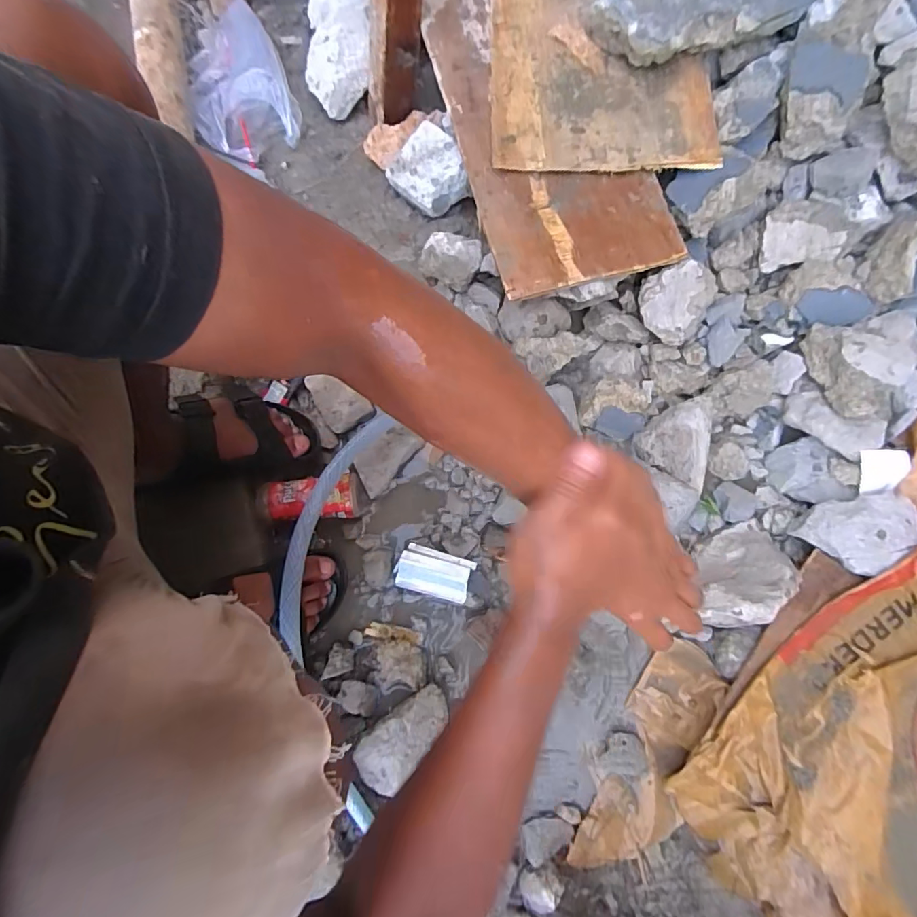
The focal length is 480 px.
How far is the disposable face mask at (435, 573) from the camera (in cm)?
58.5
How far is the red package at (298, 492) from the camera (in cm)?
60.7
